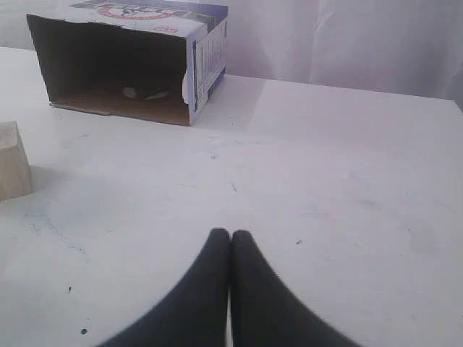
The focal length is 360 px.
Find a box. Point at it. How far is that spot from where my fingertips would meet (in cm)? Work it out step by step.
Where the fingertips would meet: pixel (229, 253), depth ≈ 12.0 cm
Box: pixel (129, 62), depth ≈ 70.4 cm
Forward = object depth - fingertip depth = 70.4 - 12.0 = 58.4 cm
Right of the fingertips ≈ -19.8 cm
Down from the fingertips ≈ -22.1 cm
Total distance = √(forward² + right² + down²) = √(58.4² + (-19.8)² + (-22.1)²) = 65.5 cm
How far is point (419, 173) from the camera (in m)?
0.463
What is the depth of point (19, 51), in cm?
78.9
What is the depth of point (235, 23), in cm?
75.2
